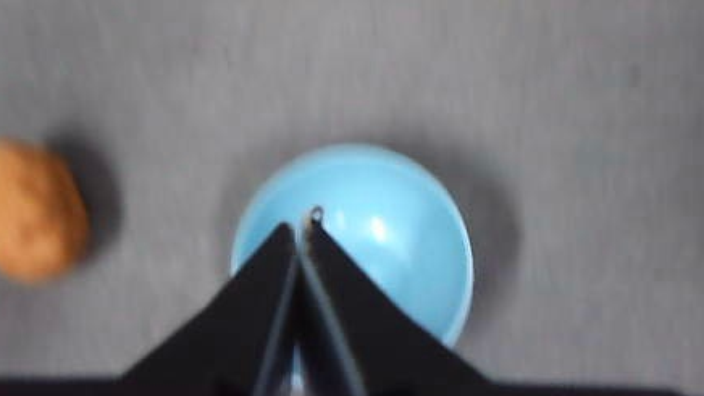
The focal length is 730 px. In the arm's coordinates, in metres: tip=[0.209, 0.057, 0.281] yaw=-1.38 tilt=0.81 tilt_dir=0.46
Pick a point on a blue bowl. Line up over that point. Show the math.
Blue bowl: at (391, 214)
Going straight down, the gripper lands at: (436, 350)
Offset right in the image ≈ -0.018 m
Offset up in the image ≈ 0.068 m
Image right, in the arm's axes = (cos(yaw), sin(yaw)) = (cos(-1.38), sin(-1.38)) = (0.190, -0.982)
Image up, in the arm's axes = (-sin(yaw), cos(yaw)) = (0.982, 0.190)
Move = offset right · image right + offset up · image up = -0.018 · (0.190, -0.982) + 0.068 · (0.982, 0.190) = (0.063, 0.031) m
New position = tip + move = (0.209, 0.057) + (0.063, 0.031) = (0.272, 0.088) m
Distance to move = √(0.063² + 0.031²) = 0.070 m
Lined up to begin with (within 0.02 m)? 0.070 ≥ 0.02, so no
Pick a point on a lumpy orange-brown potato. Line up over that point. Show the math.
Lumpy orange-brown potato: at (28, 214)
Going straight down, the gripper lands at: (436, 350)
Offset right in the image ≈ -0.224 m
Offset up in the image ≈ 0.072 m
Image right, in the arm's axes = (cos(yaw), sin(yaw)) = (cos(-1.38), sin(-1.38)) = (0.190, -0.982)
Image up, in the arm's axes = (-sin(yaw), cos(yaw)) = (0.982, 0.190)
Move = offset right · image right + offset up · image up = -0.224 · (0.190, -0.982) + 0.072 · (0.982, 0.190) = (0.028, 0.234) m
New position = tip + move = (0.209, 0.057) + (0.028, 0.234) = (0.237, 0.291) m
Distance to move = √(0.028² + 0.234²) = 0.236 m
Lined up to begin with (within 0.02 m)? 0.236 ≥ 0.02, so no
